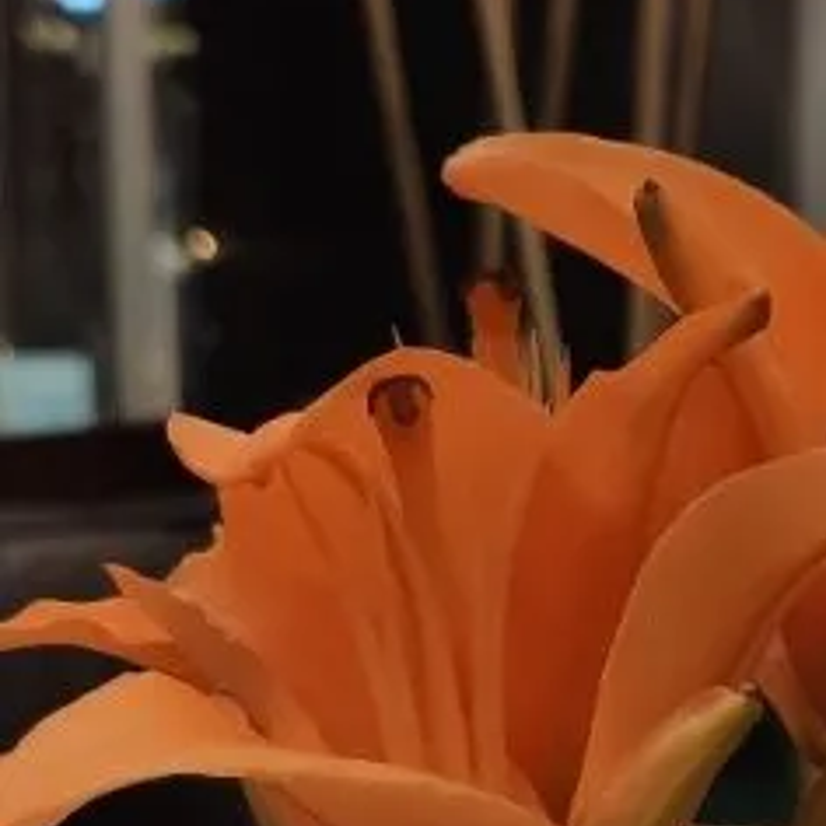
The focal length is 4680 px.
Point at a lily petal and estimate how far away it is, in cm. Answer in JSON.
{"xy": [593, 540], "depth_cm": 57.7}
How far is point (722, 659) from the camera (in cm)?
56.0
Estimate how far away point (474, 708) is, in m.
0.58
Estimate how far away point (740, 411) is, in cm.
59.2
